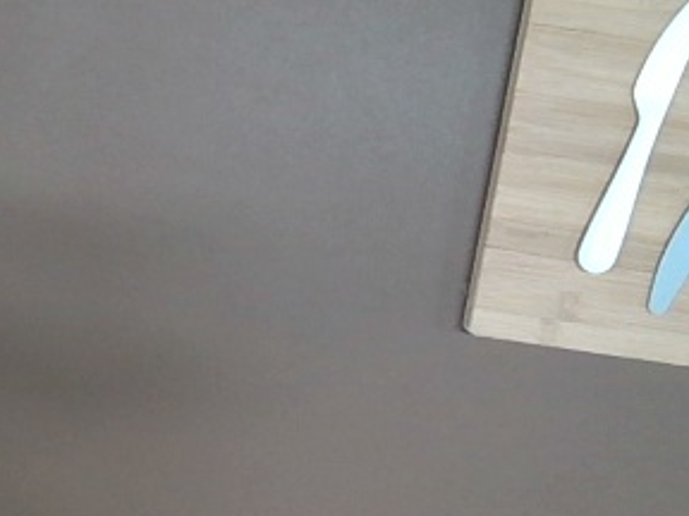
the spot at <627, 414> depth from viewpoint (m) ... 0.619
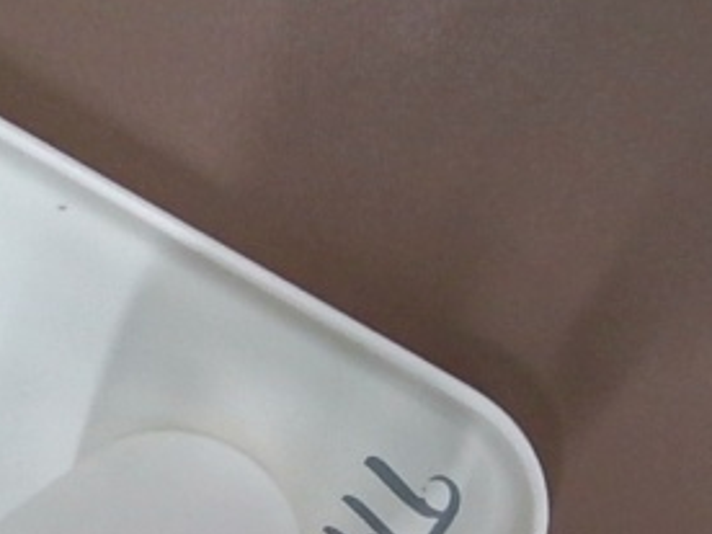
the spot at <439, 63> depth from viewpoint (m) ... 0.208
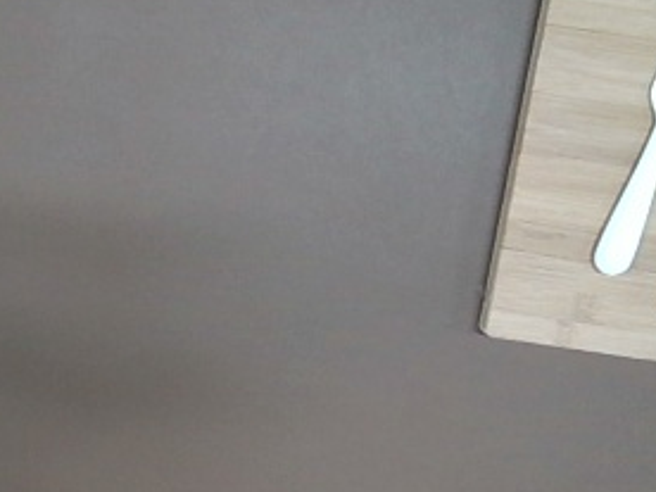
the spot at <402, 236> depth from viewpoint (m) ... 0.581
